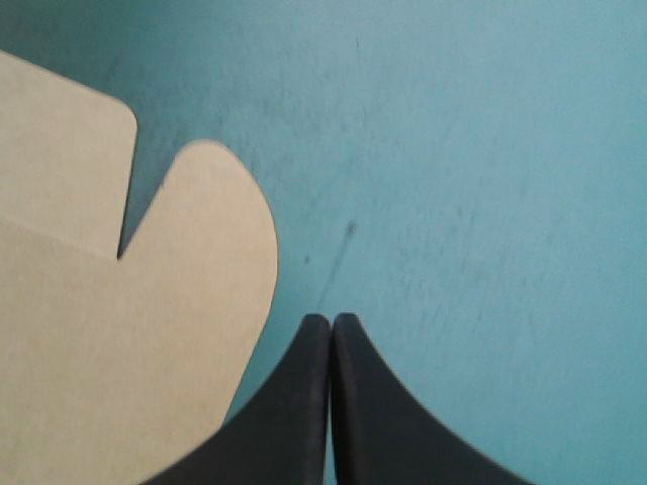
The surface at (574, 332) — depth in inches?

14.5

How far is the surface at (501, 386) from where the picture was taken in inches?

13.9

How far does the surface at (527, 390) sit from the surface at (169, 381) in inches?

9.7

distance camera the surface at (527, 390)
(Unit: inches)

14.0

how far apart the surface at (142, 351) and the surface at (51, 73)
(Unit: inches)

7.5

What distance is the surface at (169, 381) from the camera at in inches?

12.5

